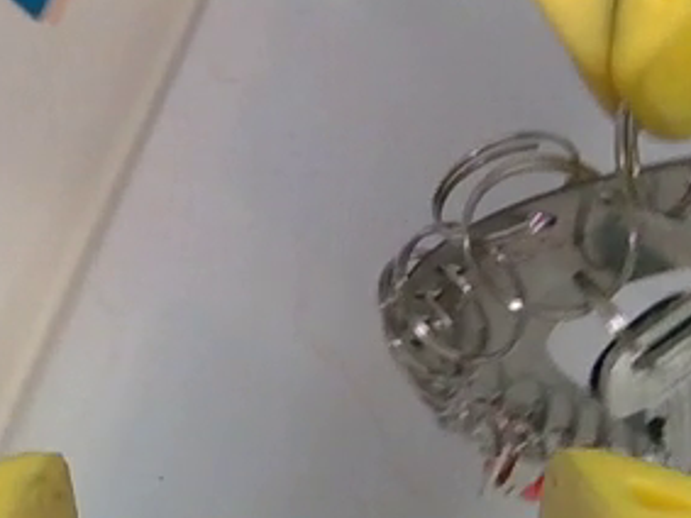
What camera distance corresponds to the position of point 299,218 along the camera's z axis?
0.690m

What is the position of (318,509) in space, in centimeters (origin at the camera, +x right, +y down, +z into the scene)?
(-1.6, 14.1, 56.8)

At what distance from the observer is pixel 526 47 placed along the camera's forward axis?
0.648 metres

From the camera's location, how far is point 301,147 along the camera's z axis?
2.377 ft

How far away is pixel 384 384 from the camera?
0.584m

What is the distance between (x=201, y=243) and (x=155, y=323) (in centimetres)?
7.0

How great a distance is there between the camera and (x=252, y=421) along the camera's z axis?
0.625m

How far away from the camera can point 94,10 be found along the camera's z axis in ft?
2.732

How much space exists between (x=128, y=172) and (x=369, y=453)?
398 millimetres

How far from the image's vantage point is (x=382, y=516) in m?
0.545

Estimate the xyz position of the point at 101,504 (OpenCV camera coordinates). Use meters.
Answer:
(-0.166, 0.164, 0.662)

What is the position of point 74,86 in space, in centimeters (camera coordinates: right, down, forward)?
(-23.8, -15.0, 81.8)

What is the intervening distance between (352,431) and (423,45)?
29.1cm

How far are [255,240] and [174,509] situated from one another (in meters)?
0.193

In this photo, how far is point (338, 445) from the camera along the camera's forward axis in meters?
0.581

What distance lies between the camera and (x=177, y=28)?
918 millimetres

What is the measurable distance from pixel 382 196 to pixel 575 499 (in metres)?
0.573
